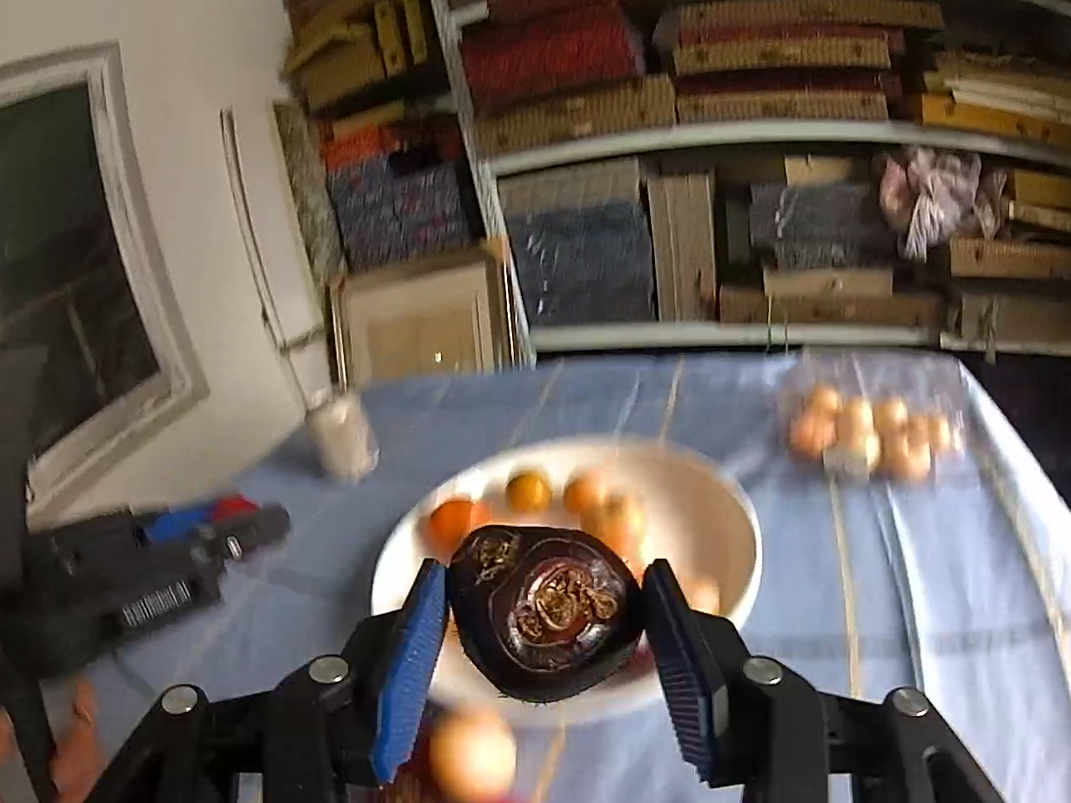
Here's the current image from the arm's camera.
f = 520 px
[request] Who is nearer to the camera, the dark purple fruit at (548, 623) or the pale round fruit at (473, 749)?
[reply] dark purple fruit
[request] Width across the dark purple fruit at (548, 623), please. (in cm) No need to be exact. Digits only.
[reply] 4
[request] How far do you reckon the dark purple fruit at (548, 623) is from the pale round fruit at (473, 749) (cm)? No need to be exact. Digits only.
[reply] 15
